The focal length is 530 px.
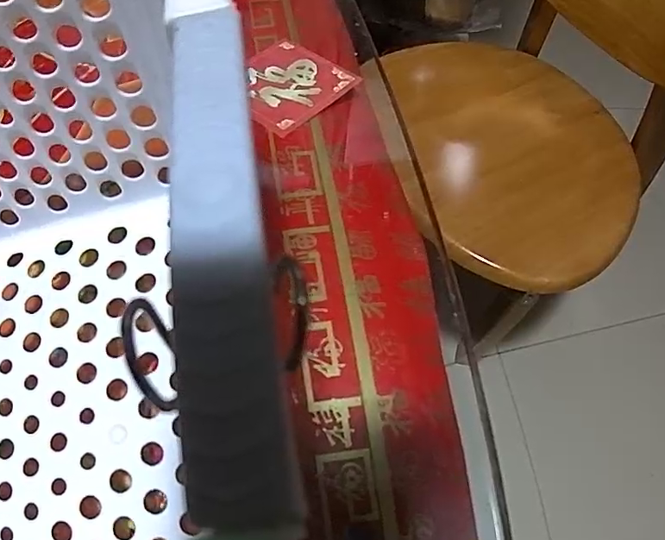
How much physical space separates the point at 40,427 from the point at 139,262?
0.234 ft

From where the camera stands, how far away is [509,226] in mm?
651

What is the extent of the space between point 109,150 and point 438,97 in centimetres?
65.5

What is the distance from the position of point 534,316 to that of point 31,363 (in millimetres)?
1004

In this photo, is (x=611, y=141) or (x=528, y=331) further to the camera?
(x=528, y=331)

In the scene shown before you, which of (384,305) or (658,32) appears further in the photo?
(658,32)

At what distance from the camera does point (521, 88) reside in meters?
0.77

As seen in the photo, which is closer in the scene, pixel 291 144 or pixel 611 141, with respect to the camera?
pixel 291 144

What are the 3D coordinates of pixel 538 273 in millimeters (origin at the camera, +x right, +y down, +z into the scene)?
(252, -6, 621)

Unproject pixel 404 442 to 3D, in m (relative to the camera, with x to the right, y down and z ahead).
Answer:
(0.025, 0.058, 0.173)

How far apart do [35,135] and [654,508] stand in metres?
1.15

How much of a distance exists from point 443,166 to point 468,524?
58.8 cm

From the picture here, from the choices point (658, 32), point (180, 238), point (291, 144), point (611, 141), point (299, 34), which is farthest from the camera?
point (611, 141)

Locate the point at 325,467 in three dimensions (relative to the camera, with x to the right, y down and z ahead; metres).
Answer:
(-0.002, 0.066, 0.168)

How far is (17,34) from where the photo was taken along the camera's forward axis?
137 millimetres

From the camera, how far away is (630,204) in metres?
0.68

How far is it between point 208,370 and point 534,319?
3.499ft

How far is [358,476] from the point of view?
16.7cm

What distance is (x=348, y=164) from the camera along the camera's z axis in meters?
0.23

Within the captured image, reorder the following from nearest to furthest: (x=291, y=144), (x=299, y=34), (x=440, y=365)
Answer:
1. (x=440, y=365)
2. (x=291, y=144)
3. (x=299, y=34)

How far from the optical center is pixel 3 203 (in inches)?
7.35

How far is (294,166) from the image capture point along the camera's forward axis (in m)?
0.23

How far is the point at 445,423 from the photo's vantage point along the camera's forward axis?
6.94 inches
